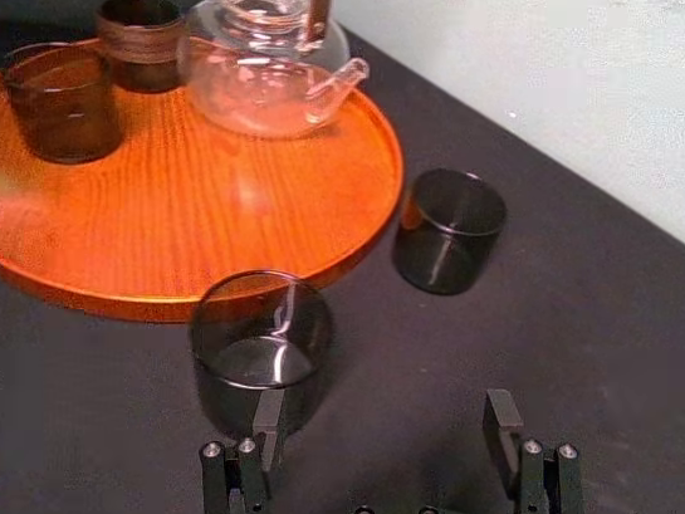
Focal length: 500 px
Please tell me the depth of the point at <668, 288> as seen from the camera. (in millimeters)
369 millimeters
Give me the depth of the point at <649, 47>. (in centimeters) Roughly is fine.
38 centimeters
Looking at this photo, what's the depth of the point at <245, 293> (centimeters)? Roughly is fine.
25 centimeters
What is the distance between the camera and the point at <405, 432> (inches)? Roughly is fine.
10 inches
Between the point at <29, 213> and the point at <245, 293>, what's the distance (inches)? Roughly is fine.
7 inches
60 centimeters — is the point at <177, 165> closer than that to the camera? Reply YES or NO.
YES
